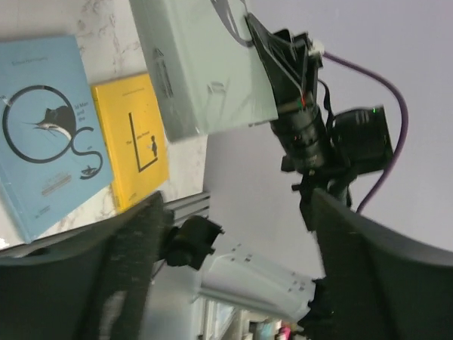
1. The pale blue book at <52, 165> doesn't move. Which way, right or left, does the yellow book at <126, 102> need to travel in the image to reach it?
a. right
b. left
b
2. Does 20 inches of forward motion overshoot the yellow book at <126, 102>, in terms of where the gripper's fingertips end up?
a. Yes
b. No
a
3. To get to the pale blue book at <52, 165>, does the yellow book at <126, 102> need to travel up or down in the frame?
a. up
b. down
b
